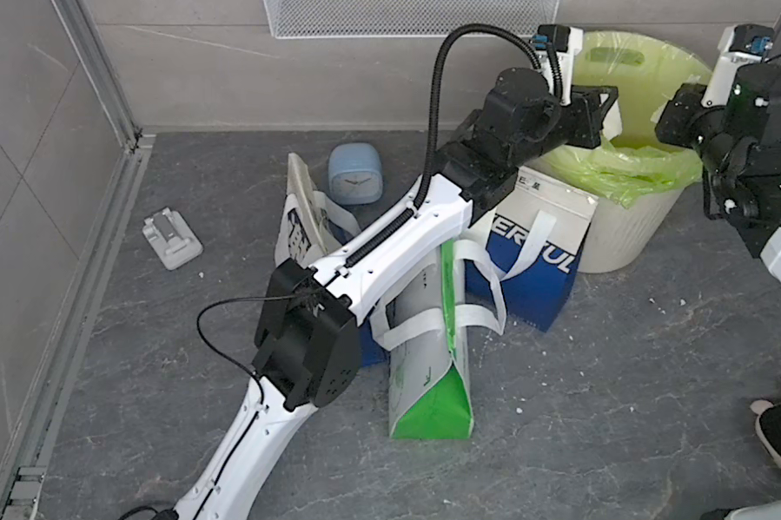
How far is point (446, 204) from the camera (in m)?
0.65
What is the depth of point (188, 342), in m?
0.95
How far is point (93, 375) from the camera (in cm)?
92.2
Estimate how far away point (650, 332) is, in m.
0.96
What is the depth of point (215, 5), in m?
1.05
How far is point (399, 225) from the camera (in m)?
0.62
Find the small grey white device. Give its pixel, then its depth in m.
(168, 233), 1.060 m
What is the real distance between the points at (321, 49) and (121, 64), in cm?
36.7
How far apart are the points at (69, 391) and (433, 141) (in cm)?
66.2
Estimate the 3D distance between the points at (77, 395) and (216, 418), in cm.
21.0
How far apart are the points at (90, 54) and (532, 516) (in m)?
0.99
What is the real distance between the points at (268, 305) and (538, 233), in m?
0.39
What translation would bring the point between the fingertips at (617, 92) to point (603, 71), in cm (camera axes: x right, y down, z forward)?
3.5, -5.5, 16.2
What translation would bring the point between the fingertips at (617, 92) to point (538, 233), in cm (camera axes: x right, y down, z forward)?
-9.6, 18.3, 2.3
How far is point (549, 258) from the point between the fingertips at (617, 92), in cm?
23.4
